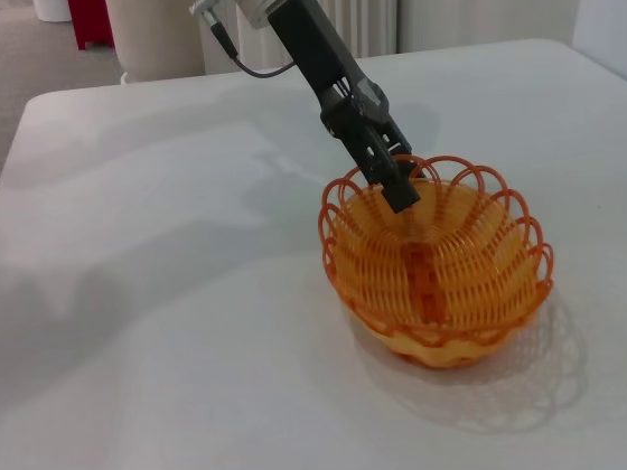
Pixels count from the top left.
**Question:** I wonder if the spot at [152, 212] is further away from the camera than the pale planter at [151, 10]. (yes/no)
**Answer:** No

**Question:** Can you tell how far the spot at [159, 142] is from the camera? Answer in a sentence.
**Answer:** Judging by eye, the spot at [159, 142] is 23.4 inches from the camera.

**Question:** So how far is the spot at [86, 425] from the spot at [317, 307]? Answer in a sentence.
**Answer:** A straight line from the spot at [86, 425] to the spot at [317, 307] would be 5.4 inches long.

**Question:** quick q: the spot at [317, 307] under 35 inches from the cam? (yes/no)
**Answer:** Yes

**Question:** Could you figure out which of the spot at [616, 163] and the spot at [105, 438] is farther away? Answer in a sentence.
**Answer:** Of the spot at [616, 163] and the spot at [105, 438], the camera is farther from the spot at [616, 163].

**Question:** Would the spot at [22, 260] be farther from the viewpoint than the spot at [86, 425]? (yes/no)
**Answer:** Yes

